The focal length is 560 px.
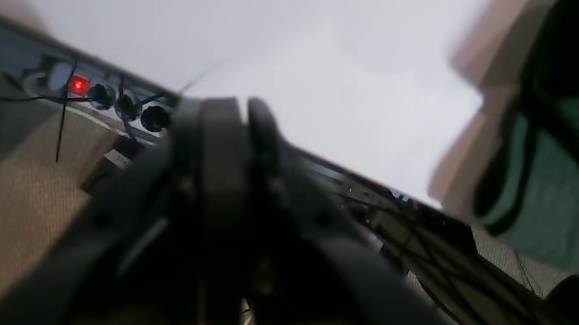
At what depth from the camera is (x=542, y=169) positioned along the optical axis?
17.3cm

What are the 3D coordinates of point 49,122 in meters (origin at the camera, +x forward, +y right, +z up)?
(0.804, -0.364, 0.061)

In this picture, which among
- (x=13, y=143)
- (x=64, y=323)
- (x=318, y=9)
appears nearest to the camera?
(x=64, y=323)

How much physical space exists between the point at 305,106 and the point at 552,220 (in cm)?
8.4

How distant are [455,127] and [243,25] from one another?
0.232 feet

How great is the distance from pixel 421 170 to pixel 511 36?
0.046 metres

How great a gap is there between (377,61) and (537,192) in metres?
0.061

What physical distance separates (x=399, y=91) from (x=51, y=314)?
12.5 centimetres

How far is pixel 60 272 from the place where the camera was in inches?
2.83

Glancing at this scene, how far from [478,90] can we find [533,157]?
0.082 feet

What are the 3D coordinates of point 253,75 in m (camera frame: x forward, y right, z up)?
(0.156, -0.011, 0.025)

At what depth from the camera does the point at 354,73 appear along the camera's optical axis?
0.163 metres

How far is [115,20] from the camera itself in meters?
0.145

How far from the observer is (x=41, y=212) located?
831 mm

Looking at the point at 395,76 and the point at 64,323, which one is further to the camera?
the point at 395,76

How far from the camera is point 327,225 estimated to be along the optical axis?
3.34 inches

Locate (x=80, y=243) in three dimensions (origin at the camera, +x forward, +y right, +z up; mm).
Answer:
(78, -31, -12)

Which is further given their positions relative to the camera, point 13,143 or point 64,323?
point 13,143

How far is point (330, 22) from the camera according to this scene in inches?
6.23

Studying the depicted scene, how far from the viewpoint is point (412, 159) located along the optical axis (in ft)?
0.567

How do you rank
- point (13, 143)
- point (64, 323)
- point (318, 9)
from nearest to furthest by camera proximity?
point (64, 323)
point (318, 9)
point (13, 143)

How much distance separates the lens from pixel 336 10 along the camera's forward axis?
15.8 cm
